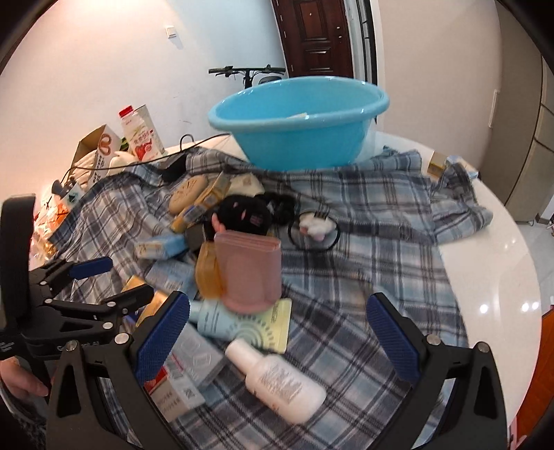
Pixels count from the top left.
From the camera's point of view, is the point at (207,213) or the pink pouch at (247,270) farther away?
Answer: point at (207,213)
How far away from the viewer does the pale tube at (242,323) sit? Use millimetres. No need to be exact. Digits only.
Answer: 184
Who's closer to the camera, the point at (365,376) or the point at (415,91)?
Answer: point at (365,376)
